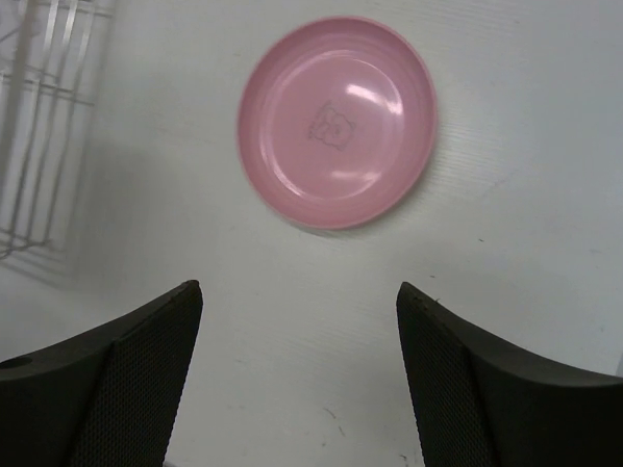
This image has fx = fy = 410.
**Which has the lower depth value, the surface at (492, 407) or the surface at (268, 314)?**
The surface at (492, 407).

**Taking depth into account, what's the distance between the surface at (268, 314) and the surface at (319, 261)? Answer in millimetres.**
83 millimeters.

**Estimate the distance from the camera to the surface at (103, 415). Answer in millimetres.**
79 millimeters.

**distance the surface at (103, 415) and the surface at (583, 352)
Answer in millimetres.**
408 millimeters.

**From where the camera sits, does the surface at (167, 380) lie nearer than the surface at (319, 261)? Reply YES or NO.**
YES.

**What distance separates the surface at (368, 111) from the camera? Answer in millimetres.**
411 millimeters.

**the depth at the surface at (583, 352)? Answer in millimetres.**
359 millimeters.

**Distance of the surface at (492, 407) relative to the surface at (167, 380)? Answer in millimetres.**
85 millimeters.

